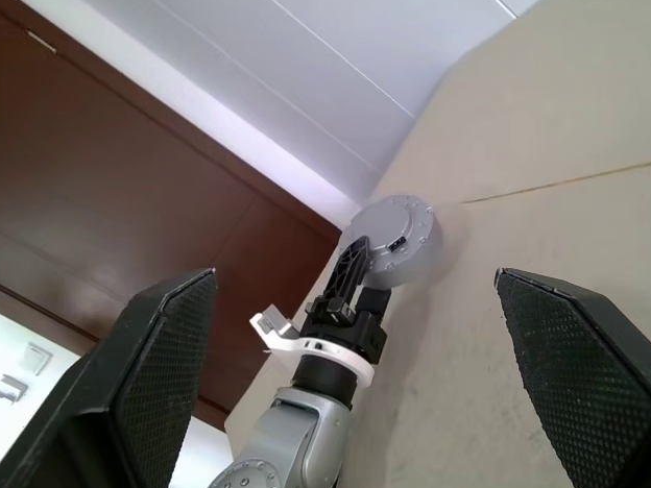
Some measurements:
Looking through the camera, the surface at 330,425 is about 26.3 centimetres away.
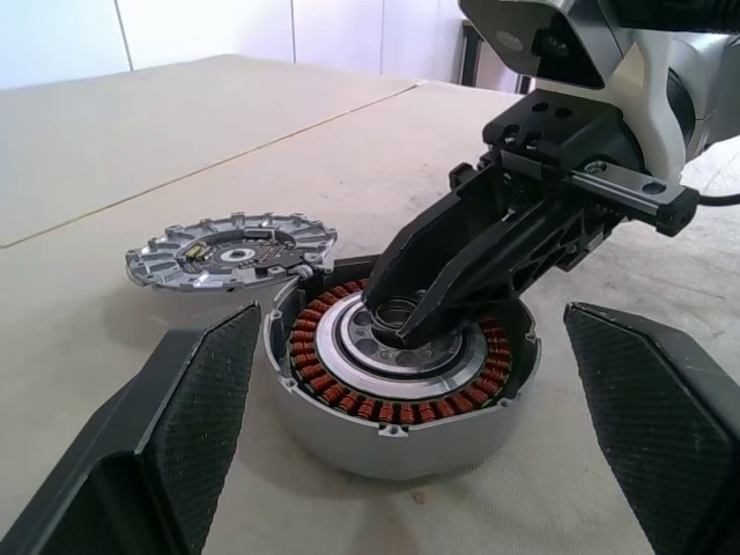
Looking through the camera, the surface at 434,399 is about 13.6 centimetres away.
